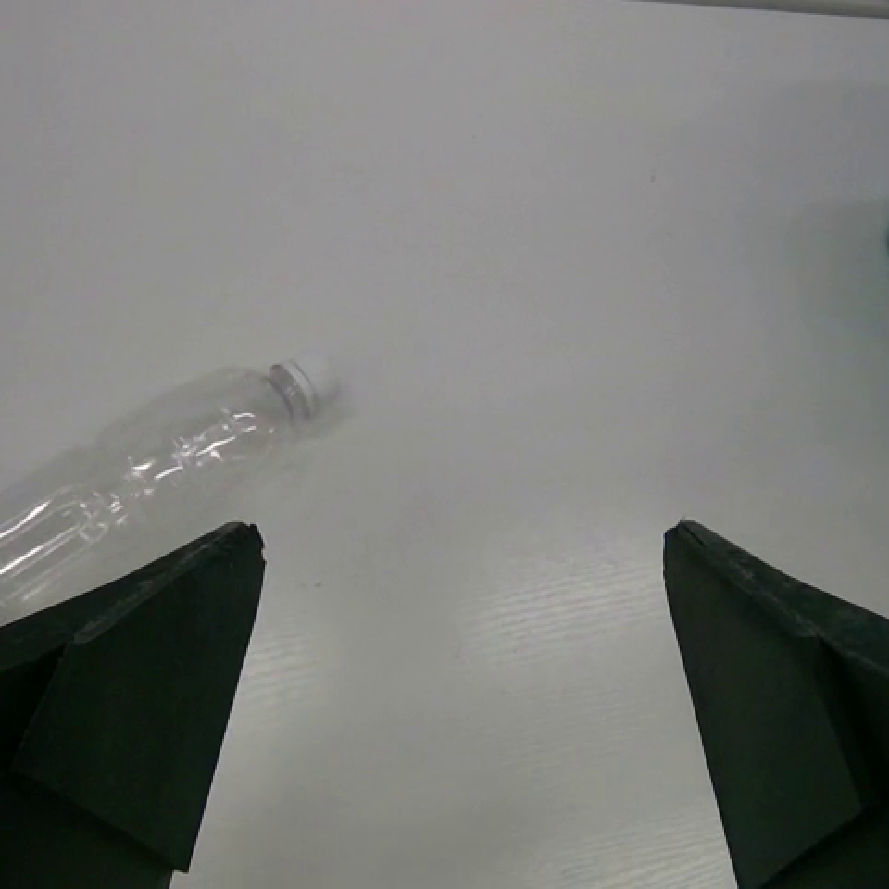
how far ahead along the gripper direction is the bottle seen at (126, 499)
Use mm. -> Something like 137 millimeters.
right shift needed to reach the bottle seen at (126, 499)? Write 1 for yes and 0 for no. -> 0
